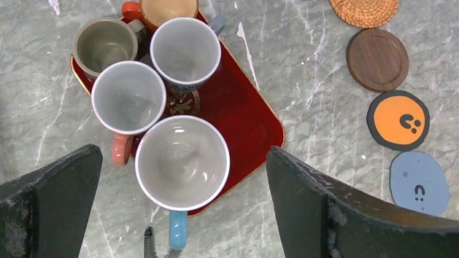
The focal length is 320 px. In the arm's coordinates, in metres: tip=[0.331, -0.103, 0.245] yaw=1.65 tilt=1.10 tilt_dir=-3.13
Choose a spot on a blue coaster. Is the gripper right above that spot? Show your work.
Blue coaster: pixel (417, 181)
Going straight down, the gripper lands at: (164, 168)
Offset right in the picture ≈ 0.331 m
Offset up in the picture ≈ -0.010 m
Picture right, in the arm's axes = (cos(yaw), sin(yaw)) = (cos(1.65), sin(1.65)) = (-0.079, 0.997)
Picture up, in the arm's axes = (-sin(yaw), cos(yaw)) = (-0.997, -0.079)
Move = offset right · picture right + offset up · picture up = 0.331 · (-0.079, 0.997) + (-0.010) · (-0.997, -0.079) = (-0.016, 0.331) m
New position = tip + move = (0.331, -0.103) + (-0.016, 0.331) = (0.315, 0.228) m
Distance to move = √((-0.016)² + 0.331²) = 0.331 m
Lined up (within 0.02 m)? 0.331 ≥ 0.02, so no
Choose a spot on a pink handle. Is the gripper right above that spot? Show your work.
Pink handle: pixel (123, 140)
Going straight down, the gripper lands at: (164, 168)
Offset right in the picture ≈ -0.042 m
Offset up in the picture ≈ 0.023 m
Picture right, in the arm's axes = (cos(yaw), sin(yaw)) = (cos(1.65), sin(1.65)) = (-0.079, 0.997)
Picture up, in the arm's axes = (-sin(yaw), cos(yaw)) = (-0.997, -0.079)
Move = offset right · picture right + offset up · picture up = -0.042 · (-0.079, 0.997) + 0.023 · (-0.997, -0.079) = (-0.020, -0.044) m
New position = tip + move = (0.331, -0.103) + (-0.020, -0.044) = (0.311, -0.147) m
Distance to move = √((-0.020)² + (-0.044)²) = 0.048 m
Lined up (within 0.02 m)? 0.048 ≥ 0.02, so no
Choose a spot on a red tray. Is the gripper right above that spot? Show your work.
Red tray: pixel (235, 108)
Going straight down, the gripper lands at: (164, 168)
Offset right in the picture ≈ 0.086 m
Offset up in the picture ≈ 0.076 m
Picture right, in the arm's axes = (cos(yaw), sin(yaw)) = (cos(1.65), sin(1.65)) = (-0.079, 0.997)
Picture up, in the arm's axes = (-sin(yaw), cos(yaw)) = (-0.997, -0.079)
Move = offset right · picture right + offset up · picture up = 0.086 · (-0.079, 0.997) + 0.076 · (-0.997, -0.079) = (-0.083, 0.080) m
New position = tip + move = (0.331, -0.103) + (-0.083, 0.080) = (0.248, -0.023) m
Distance to move = √((-0.083)² + 0.080²) = 0.115 m
Lined up (within 0.02 m)? 0.115 ≥ 0.02, so no
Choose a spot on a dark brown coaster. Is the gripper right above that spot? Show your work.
Dark brown coaster: pixel (376, 57)
Going straight down, the gripper lands at: (164, 168)
Offset right in the picture ≈ 0.283 m
Offset up in the picture ≈ 0.154 m
Picture right, in the arm's axes = (cos(yaw), sin(yaw)) = (cos(1.65), sin(1.65)) = (-0.079, 0.997)
Picture up, in the arm's axes = (-sin(yaw), cos(yaw)) = (-0.997, -0.079)
Move = offset right · picture right + offset up · picture up = 0.283 · (-0.079, 0.997) + 0.154 · (-0.997, -0.079) = (-0.176, 0.270) m
New position = tip + move = (0.331, -0.103) + (-0.176, 0.270) = (0.155, 0.167) m
Distance to move = √((-0.176)² + 0.270²) = 0.322 m
Lined up (within 0.02 m)? 0.322 ≥ 0.02, so no
